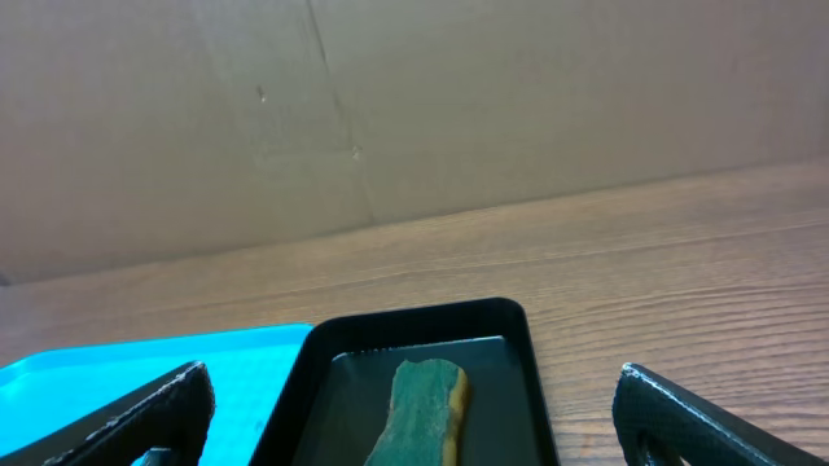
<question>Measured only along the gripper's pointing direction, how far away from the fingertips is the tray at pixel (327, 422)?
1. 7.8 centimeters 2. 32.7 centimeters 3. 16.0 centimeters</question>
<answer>3.</answer>
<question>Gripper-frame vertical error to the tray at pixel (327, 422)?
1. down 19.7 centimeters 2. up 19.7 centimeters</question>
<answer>1.</answer>
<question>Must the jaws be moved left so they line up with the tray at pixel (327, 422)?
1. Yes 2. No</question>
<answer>1.</answer>
